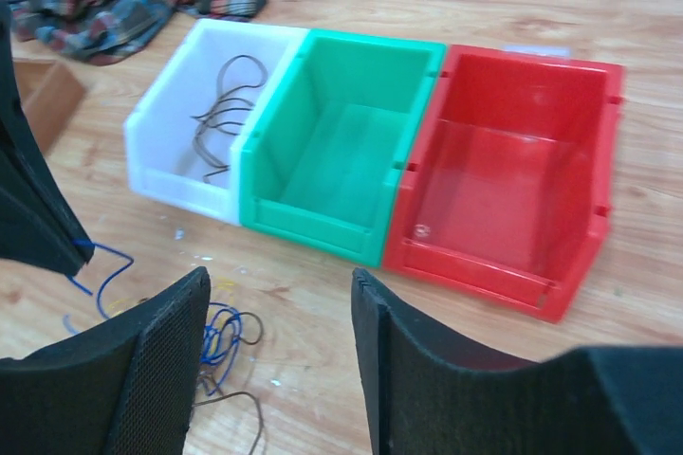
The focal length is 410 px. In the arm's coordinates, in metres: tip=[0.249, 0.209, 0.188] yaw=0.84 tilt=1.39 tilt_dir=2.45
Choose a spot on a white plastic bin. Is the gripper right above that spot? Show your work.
White plastic bin: at (172, 189)
Where the gripper would land: (338, 370)
Error right in the image ≈ -0.137 m
Error up in the image ≈ 0.151 m
Image right, in the arm's axes = (cos(yaw), sin(yaw)) = (cos(0.84), sin(0.84)) = (0.667, 0.745)
Image up, in the arm's axes = (-sin(yaw), cos(yaw)) = (-0.745, 0.667)
Move = error right × image right + error up × image up = -0.137 × (0.667, 0.745) + 0.151 × (-0.745, 0.667) = (-0.204, -0.001) m
New position = tip + move = (0.249, 0.209) + (-0.204, -0.001) = (0.045, 0.208) m
Distance to move = √((-0.204)² + (-0.001)²) = 0.204 m
Lined up (within 0.02 m)? 0.204 ≥ 0.02, so no
